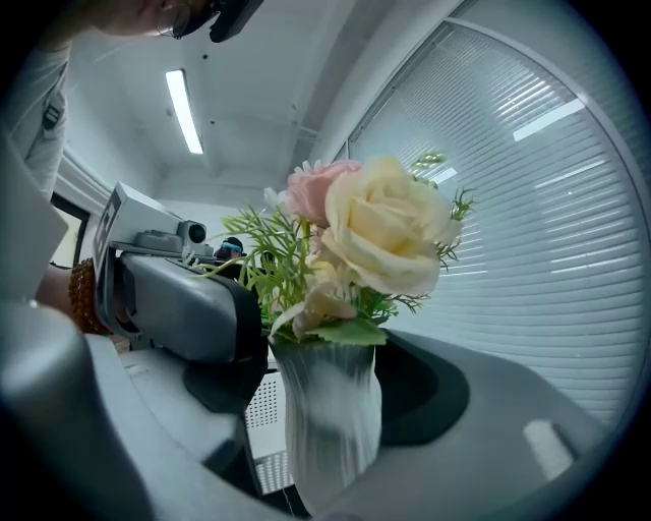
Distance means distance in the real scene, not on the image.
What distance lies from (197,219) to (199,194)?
54.2 centimetres

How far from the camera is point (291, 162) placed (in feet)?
8.853

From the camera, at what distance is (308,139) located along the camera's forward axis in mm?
2007

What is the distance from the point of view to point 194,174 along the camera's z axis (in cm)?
244.9

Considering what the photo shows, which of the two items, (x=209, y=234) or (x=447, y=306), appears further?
(x=209, y=234)

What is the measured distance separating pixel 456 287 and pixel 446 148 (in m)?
0.473

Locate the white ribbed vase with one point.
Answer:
(332,426)

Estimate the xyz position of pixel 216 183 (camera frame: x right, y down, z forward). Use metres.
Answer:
(-2.207, -1.511, 2.598)

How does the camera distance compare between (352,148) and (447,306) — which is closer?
(447,306)

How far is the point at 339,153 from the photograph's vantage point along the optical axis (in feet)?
4.202

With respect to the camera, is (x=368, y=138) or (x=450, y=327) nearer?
(x=450, y=327)

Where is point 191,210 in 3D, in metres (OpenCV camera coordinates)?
(-2.545, -0.911, 2.357)

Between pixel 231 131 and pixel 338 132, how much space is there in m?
1.936

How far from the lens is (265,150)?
94.29 inches

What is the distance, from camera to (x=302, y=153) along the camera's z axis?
2479 mm

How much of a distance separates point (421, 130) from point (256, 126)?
2545mm

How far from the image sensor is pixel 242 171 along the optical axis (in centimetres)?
283.1

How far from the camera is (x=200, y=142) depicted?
1442 mm
